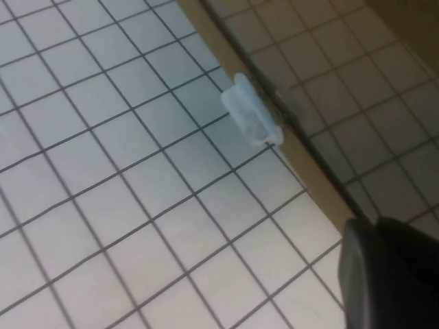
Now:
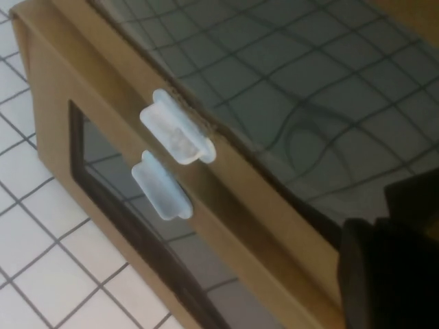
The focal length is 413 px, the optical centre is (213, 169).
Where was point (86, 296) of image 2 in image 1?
[255, 155]
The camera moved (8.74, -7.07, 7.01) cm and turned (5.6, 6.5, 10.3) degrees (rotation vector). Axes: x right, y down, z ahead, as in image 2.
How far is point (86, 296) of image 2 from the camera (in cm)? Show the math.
In image 1: (255, 155)
Lens distortion: small
With the camera's turn undone = (255, 155) rotated by (-5.6, -6.5, -10.3) degrees = (209, 192)
Shift in x = 209 - 86 = 123 px
Pixels from centre = 209 - 213 = -4 px
Depth = (focal length · move right - pixels from centre · move ahead) / shift = (413 · 8.74 - (-4) · 7.01) / 123 = (3609.62 - (-28.04)) / 123 = 3637.66 / 123 = 29.6 cm
